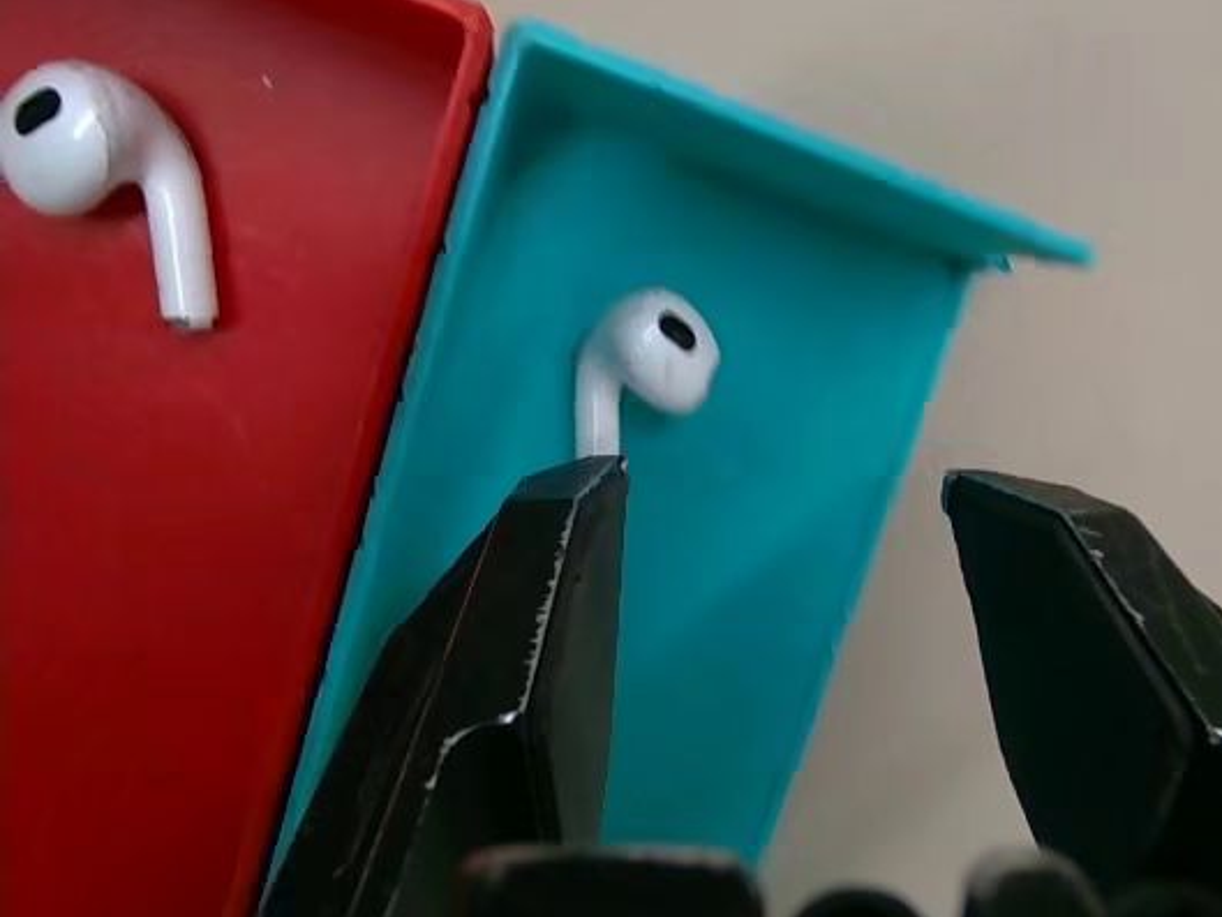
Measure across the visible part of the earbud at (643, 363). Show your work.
Physical span ≈ 2.1 cm
Endpoints: (574, 401), (707, 328)
Span in the image = √((707 - 574)² + (401 - 328)²) = 152 px
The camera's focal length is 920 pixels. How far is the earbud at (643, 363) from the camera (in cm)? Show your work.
Depth = focal length · physical span / span in the image = 920 · 2.1 / 152 = 12.7 cm
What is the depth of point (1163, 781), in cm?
6.4
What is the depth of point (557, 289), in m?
0.124
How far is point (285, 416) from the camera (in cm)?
12.1
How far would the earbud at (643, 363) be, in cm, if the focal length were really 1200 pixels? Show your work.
Depth = focal length · physical span / span in the image = 1200 · 2.1 / 152 = 16.6 cm
